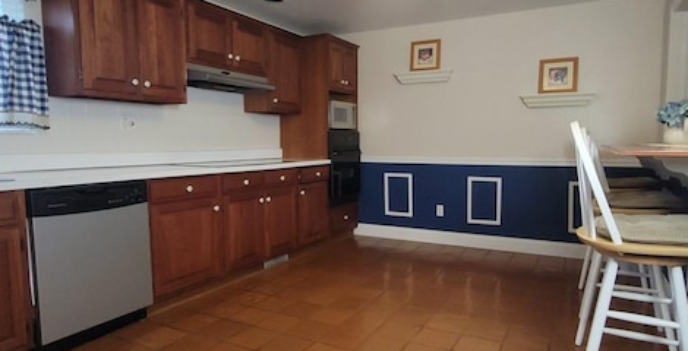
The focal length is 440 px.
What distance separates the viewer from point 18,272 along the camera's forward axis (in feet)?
6.12

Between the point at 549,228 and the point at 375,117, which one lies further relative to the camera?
the point at 375,117

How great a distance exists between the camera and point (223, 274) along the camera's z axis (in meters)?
2.95

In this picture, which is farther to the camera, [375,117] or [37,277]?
[375,117]

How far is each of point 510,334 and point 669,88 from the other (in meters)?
2.16

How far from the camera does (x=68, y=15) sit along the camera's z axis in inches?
92.4

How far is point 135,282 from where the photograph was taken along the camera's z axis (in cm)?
235

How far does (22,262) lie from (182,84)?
1498 mm

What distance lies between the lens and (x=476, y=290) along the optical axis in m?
2.98

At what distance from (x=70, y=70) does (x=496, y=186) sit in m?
3.40

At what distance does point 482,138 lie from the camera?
4089 mm

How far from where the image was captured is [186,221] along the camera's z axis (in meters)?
2.66

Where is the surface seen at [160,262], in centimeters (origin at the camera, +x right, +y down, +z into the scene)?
(-106, 50, 250)

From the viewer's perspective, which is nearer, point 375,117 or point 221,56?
point 221,56

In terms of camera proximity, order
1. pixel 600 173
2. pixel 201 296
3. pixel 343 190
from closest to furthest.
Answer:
pixel 600 173 → pixel 201 296 → pixel 343 190

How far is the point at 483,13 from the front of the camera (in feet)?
12.9

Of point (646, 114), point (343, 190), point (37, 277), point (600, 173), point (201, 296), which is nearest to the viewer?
point (37, 277)

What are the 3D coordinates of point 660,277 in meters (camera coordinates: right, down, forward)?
(1.40, 0.45, 1.99)

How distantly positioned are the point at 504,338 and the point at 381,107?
278 centimetres

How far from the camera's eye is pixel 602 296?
1.57 metres

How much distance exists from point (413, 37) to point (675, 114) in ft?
8.68

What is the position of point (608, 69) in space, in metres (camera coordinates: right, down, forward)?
(2.12, -0.86, 3.61)

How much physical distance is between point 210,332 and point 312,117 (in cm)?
239
